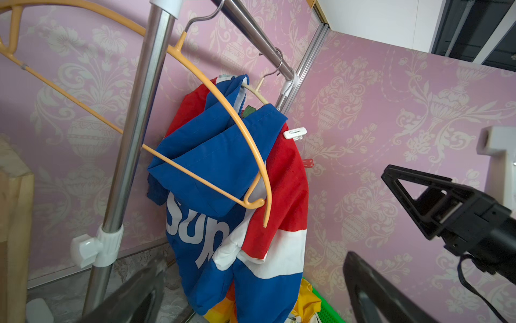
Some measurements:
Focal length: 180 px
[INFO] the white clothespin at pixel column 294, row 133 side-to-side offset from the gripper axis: Right by 0.07 m.
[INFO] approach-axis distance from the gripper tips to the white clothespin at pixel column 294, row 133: 0.24 m.
